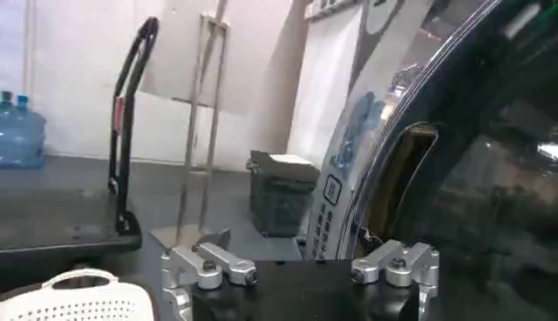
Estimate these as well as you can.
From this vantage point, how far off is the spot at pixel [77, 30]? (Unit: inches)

The spot at pixel [77, 30] sits about 95.5 in away.

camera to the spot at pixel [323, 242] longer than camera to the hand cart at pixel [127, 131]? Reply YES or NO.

NO.

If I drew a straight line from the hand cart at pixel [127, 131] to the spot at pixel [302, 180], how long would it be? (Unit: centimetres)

Roughly 81.4 cm.

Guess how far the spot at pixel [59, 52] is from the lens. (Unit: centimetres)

That's 239.8 cm.

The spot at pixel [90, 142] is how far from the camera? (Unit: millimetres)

Close to 2581 mm.

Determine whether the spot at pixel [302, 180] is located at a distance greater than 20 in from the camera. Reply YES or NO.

YES.

